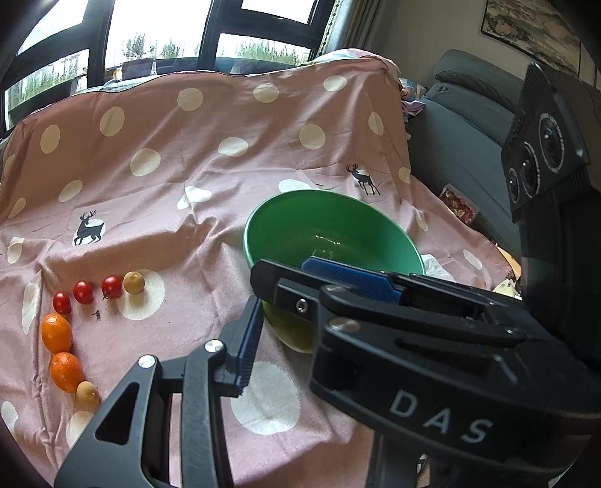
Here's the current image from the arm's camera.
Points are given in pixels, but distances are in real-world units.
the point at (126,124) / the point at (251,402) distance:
57.2 cm
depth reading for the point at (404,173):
60.7 cm
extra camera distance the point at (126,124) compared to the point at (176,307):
12.7 cm
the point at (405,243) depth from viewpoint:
27.5 cm
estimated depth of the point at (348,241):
33.1 cm
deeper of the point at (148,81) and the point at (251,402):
The point at (148,81)
